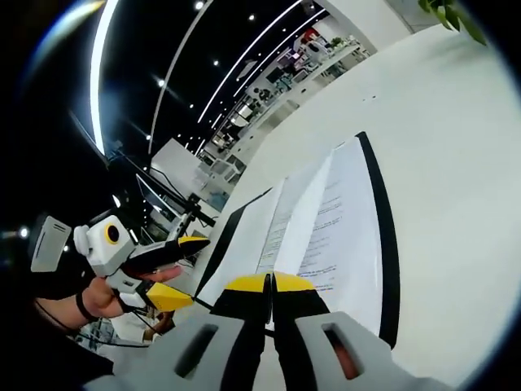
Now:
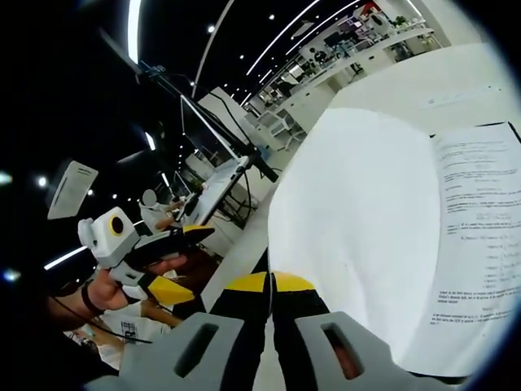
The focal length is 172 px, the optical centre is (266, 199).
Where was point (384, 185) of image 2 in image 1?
[255, 220]
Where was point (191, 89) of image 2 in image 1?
[147, 144]
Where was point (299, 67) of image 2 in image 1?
[247, 107]
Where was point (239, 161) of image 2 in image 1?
[181, 218]
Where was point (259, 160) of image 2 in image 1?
[199, 213]
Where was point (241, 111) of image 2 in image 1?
[195, 161]
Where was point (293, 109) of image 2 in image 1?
[240, 154]
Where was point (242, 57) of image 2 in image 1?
[191, 106]
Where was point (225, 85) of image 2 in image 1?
[179, 135]
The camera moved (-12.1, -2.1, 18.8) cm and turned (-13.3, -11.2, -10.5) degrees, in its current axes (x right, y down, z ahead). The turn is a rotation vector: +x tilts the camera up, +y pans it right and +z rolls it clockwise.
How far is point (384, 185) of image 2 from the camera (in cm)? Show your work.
In image 1: (255, 220)
Lens distortion: too large to triangulate
Depth: about 20.8 cm
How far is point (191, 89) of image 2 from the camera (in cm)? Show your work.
In image 1: (147, 144)
Lens distortion: too large to triangulate
Depth: about 324.1 cm
